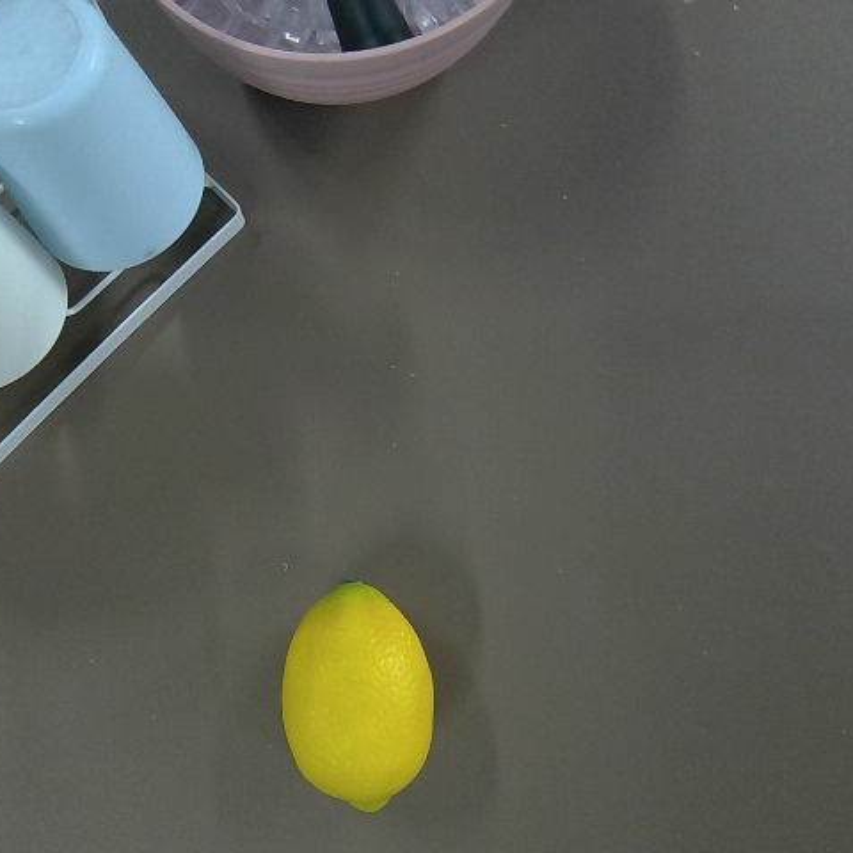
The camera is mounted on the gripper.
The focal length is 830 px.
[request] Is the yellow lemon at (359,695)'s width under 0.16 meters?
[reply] yep
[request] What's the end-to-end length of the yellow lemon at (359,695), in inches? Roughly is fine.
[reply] 4 inches
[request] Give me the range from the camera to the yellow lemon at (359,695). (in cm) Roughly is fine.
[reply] 33 centimeters
